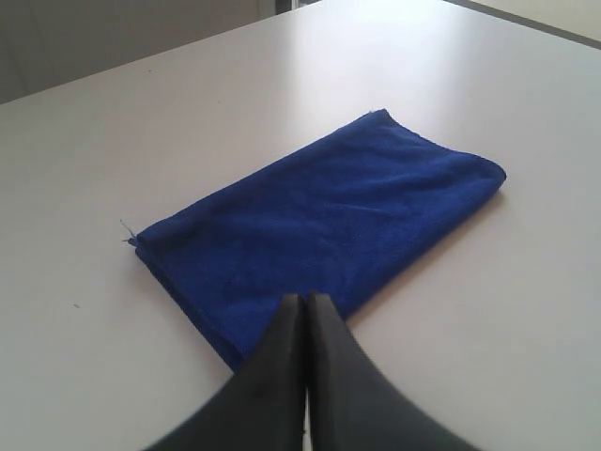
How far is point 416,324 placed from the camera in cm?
31.8

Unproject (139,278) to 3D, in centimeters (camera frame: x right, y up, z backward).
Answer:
(-12.2, -5.7, -35.6)

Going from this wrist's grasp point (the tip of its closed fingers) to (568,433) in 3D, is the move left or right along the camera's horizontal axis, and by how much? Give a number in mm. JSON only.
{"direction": "right", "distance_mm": 149}

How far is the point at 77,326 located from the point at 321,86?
0.410m

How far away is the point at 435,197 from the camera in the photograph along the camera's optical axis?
0.412 metres

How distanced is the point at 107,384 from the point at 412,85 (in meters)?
0.487

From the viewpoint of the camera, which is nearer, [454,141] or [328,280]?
[328,280]

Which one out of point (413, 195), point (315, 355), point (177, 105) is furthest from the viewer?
point (177, 105)

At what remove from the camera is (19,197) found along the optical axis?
1.459 ft

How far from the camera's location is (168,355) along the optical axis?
304mm

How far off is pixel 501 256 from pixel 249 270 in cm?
19.8

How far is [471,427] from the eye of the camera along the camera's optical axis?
0.264 m

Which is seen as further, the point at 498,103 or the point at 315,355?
the point at 498,103

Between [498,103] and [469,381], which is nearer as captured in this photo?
[469,381]

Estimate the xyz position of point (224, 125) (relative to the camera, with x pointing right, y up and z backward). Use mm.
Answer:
(-85, 91, -534)

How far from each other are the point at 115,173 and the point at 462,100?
0.409 m

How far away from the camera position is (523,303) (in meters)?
0.329

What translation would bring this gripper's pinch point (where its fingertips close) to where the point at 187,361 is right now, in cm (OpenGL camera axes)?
(-7.4, -6.9, -18.1)

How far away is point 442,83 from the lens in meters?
0.606

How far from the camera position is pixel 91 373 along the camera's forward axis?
297 mm

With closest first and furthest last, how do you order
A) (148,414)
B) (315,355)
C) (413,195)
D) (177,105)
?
1. (315,355)
2. (148,414)
3. (413,195)
4. (177,105)

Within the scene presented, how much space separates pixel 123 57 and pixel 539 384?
697mm

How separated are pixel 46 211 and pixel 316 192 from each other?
247 mm

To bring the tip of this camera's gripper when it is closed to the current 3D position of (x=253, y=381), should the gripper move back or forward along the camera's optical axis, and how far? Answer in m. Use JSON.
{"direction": "back", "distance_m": 0.042}

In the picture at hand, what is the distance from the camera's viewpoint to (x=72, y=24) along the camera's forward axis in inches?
25.99

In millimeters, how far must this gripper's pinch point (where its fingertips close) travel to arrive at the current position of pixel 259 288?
219

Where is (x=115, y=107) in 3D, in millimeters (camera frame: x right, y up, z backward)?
(-227, 121, -579)
